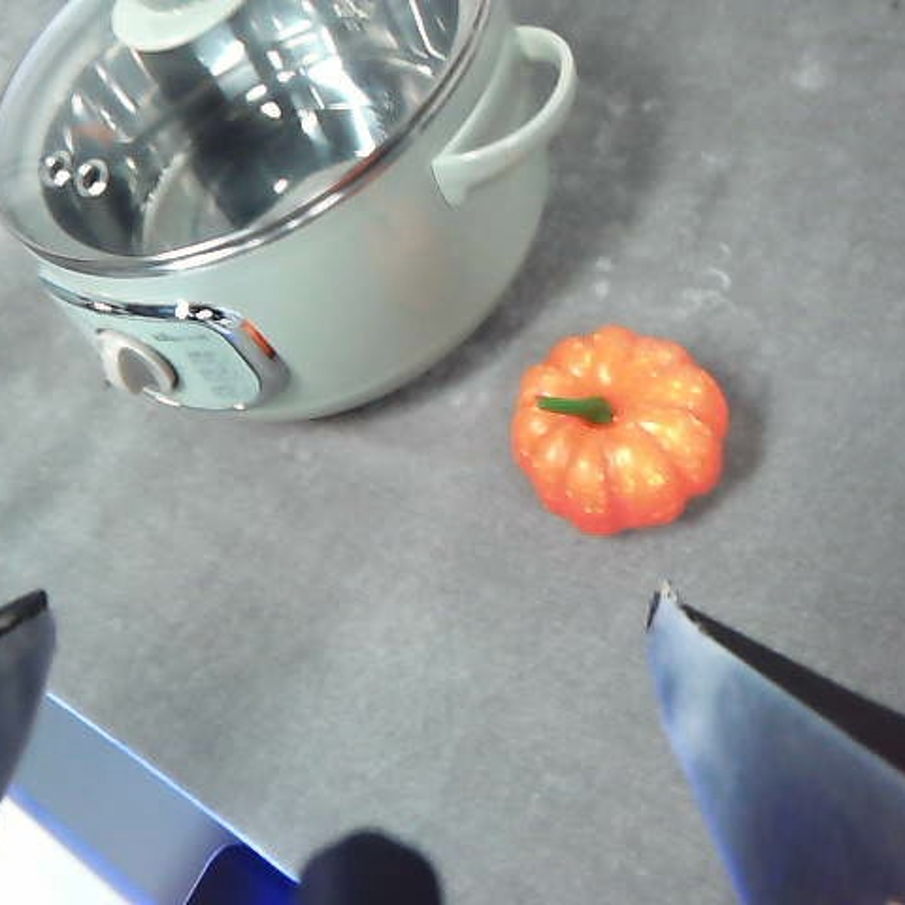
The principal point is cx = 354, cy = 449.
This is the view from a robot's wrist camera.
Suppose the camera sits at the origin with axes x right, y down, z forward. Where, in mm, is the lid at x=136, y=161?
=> (-120, -159, 470)
